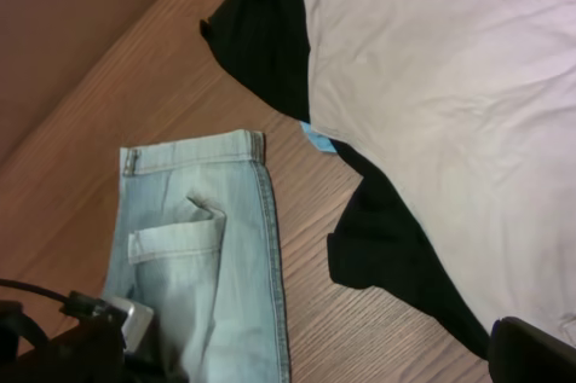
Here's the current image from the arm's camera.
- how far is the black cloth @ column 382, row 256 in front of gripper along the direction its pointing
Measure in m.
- 0.221 m
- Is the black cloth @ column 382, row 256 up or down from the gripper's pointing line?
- Down
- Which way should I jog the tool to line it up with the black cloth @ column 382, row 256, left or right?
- Right
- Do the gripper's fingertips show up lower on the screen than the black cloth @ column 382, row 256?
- Yes
